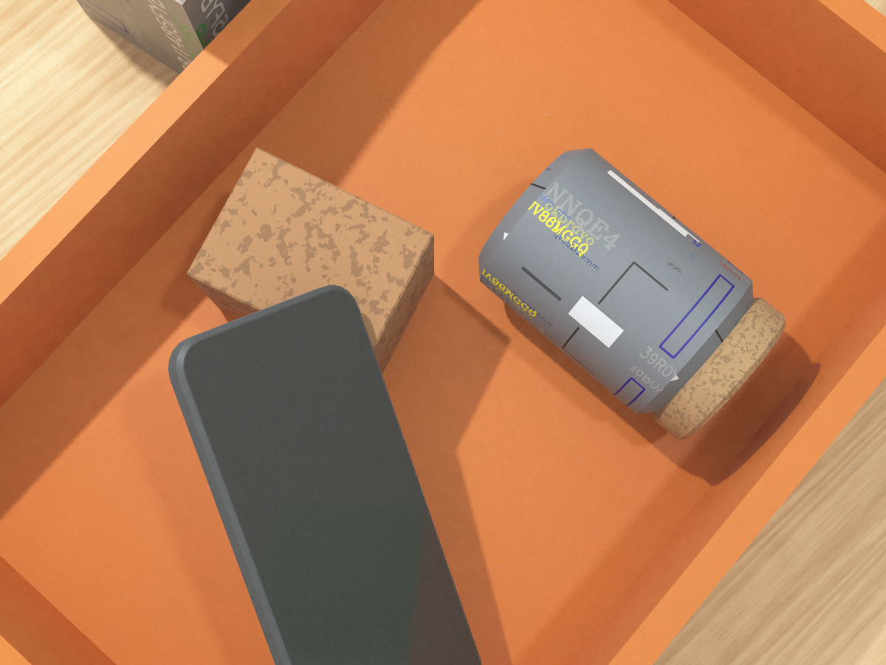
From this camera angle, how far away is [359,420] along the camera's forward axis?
0.393 metres

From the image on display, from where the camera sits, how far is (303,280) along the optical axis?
412mm

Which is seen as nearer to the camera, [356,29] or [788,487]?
[788,487]

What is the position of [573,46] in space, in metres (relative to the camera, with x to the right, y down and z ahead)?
(0.056, -0.123, 0.498)

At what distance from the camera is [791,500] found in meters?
0.468

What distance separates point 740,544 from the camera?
391 millimetres

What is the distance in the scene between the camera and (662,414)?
1.406ft

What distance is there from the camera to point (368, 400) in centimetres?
39.7

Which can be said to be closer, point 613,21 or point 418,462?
point 418,462

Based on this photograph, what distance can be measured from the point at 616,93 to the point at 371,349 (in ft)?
0.570

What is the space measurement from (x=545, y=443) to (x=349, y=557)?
116 millimetres

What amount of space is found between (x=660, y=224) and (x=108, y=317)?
0.226 m

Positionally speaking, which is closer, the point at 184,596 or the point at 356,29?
the point at 184,596

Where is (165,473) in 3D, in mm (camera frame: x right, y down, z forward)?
(-112, 57, 465)

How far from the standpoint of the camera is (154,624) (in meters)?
0.455

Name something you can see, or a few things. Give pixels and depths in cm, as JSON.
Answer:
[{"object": "jar", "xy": [629, 292], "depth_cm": 41.2}]

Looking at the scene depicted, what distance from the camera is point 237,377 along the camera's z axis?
0.363 meters

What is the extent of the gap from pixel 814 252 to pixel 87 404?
306 millimetres
